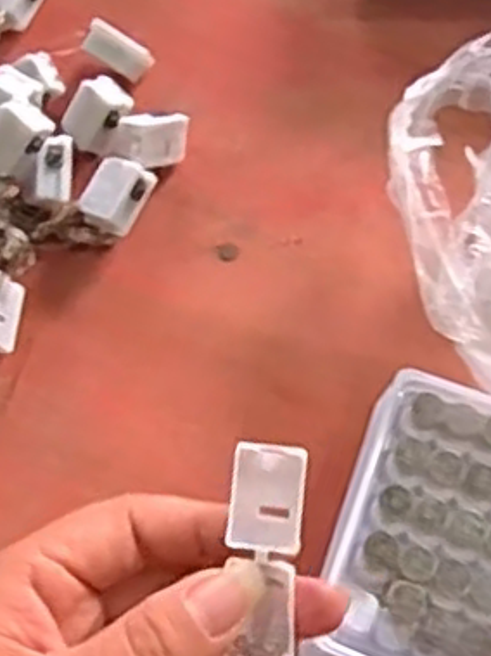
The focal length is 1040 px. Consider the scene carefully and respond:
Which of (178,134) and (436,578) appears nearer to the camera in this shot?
(436,578)

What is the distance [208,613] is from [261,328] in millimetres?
142

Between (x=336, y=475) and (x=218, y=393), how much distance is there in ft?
0.168

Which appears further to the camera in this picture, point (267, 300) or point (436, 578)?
point (267, 300)

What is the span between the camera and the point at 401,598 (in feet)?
1.058

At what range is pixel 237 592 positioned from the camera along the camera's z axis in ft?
0.888

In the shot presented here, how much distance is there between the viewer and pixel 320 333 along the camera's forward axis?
1.274 ft

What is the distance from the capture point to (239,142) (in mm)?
422

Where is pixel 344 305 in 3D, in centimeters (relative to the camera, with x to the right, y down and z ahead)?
(3.7, -0.9, 39.3)

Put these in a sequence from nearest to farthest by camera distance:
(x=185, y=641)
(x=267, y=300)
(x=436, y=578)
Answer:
(x=185, y=641) → (x=436, y=578) → (x=267, y=300)

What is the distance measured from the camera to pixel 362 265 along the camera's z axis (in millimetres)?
399

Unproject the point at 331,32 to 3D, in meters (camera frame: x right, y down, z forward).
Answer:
(0.037, -0.128, 0.444)

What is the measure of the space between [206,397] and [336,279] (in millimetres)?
68

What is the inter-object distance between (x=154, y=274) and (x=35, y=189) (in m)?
0.056

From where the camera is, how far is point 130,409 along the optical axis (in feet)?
1.245

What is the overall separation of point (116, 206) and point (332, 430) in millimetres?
114

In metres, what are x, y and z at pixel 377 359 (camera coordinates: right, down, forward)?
(0.048, 0.011, 0.382)

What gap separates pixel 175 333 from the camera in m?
0.389

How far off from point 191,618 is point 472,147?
0.205m

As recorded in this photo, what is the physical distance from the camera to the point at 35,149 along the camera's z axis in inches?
15.21

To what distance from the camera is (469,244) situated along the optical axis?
0.350 meters

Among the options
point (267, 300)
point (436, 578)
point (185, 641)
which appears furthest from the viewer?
point (267, 300)
